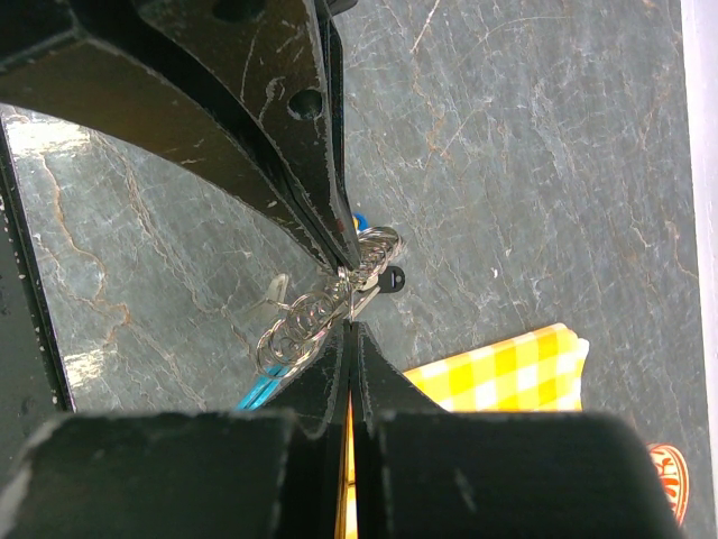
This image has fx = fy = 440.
What's the camera depth reading for the surface at (475, 48)? Reply in plain English.
Answer:
39.5 cm, roughly.
In three-dimensional space, how far apart are the black-headed key at (392, 282) and the surface at (254, 221)? Reply in plain English.
Answer:
Around 12.2 cm, point to point.
Please give distance of the surface at (353, 194) from the surface at (475, 48). Reply in plain English.
Answer:
About 18.5 cm.
please estimate depth for the black-headed key at (392, 282)
Reply in plain English.
Answer:
36.2 cm, roughly.
